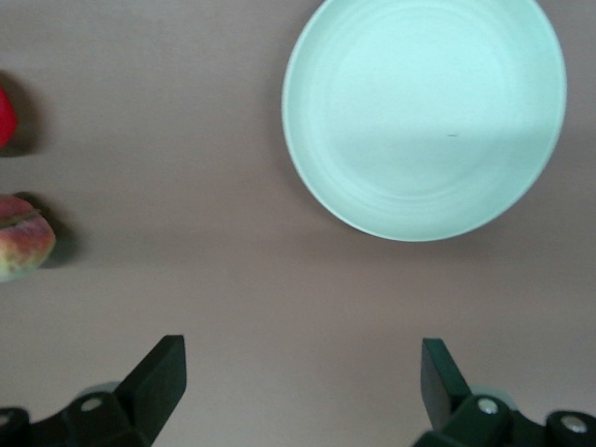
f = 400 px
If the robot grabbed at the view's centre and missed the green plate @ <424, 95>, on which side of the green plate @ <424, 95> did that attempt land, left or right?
left
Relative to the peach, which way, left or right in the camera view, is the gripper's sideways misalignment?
right
